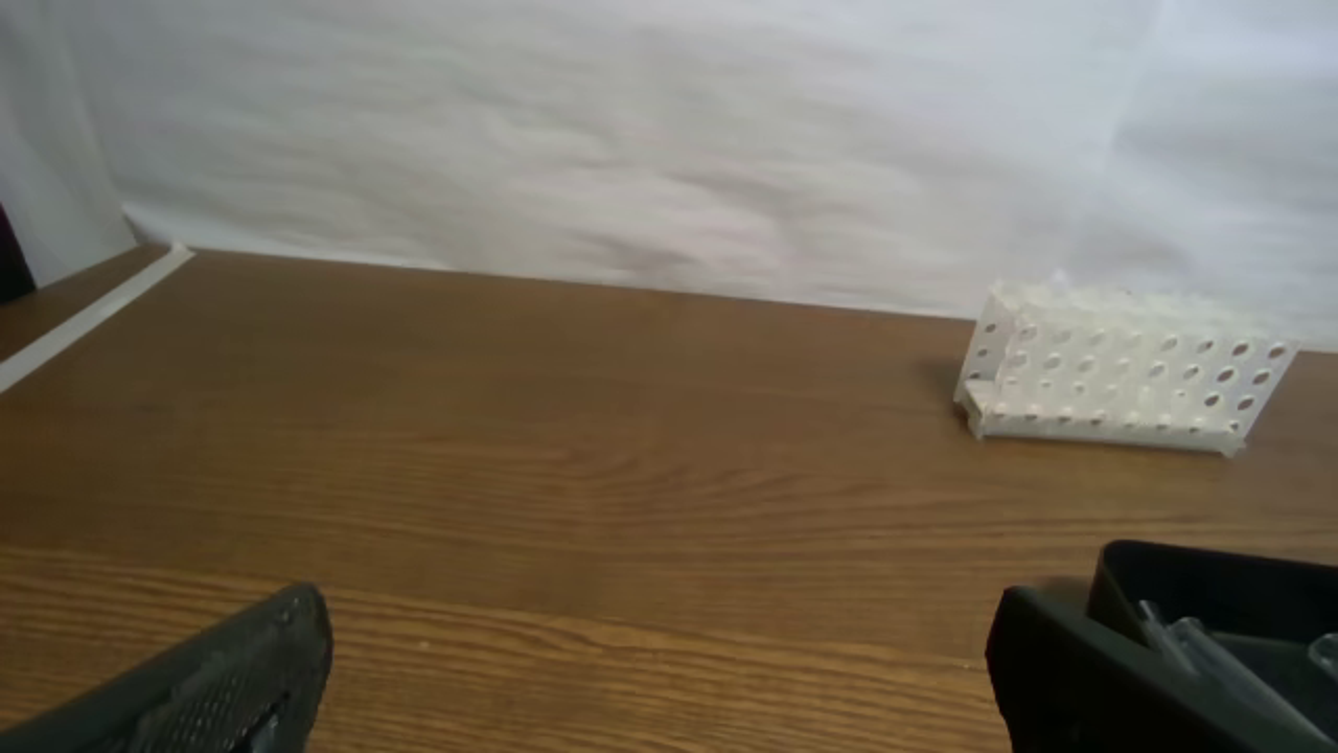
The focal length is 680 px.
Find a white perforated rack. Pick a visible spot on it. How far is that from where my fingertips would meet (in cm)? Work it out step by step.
Where the fingertips would meet: at (656, 629), depth ≈ 9.6 cm
White perforated rack: at (1098, 364), depth ≈ 43.6 cm
Forward = object depth − fingertip depth = 43.6 − 9.6 = 34.0 cm
Right of the fingertips ≈ 28.8 cm
Down from the fingertips ≈ -4.4 cm
Total distance = √(forward² + right² + down²) = √(34.0² + 28.8² + (-4.4)²) = 44.8 cm
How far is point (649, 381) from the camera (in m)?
0.496
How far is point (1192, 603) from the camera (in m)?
0.322
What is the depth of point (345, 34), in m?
0.555
